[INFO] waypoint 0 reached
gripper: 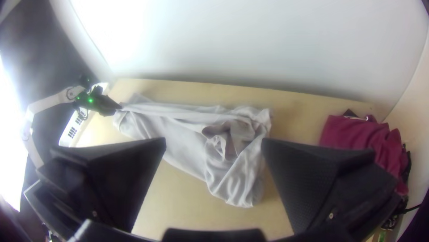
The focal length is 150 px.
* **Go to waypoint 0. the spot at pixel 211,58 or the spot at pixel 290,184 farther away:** spot at pixel 211,58
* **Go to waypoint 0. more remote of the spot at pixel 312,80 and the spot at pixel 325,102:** spot at pixel 312,80
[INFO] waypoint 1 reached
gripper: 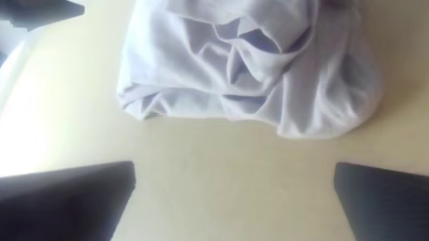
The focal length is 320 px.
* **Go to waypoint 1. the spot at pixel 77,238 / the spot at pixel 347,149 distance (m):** 0.19
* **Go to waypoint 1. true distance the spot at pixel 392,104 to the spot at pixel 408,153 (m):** 0.04
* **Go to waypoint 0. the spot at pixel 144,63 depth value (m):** 0.77
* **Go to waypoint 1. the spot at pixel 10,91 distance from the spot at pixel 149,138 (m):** 0.64
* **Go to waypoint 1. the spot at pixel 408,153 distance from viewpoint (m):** 0.19
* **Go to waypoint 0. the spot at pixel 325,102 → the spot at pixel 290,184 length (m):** 0.43
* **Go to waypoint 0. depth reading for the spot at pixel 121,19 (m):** 0.56
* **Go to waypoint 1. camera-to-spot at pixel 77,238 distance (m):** 0.08
